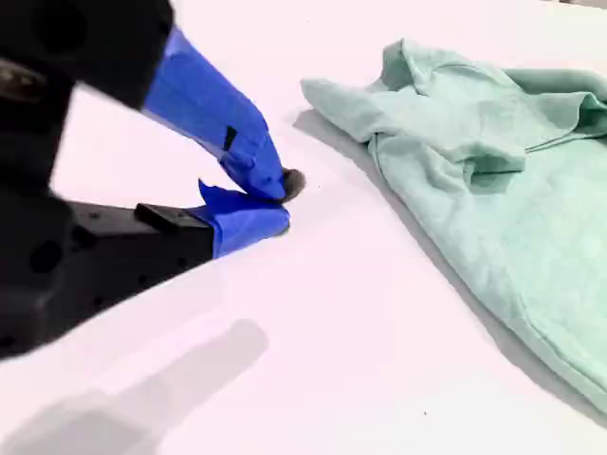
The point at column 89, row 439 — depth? Maybe 123 mm.
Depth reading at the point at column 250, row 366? Looks like 140 mm.
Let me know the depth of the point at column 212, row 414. Around 128 mm.
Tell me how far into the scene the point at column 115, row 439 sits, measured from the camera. It's about 122 mm away.
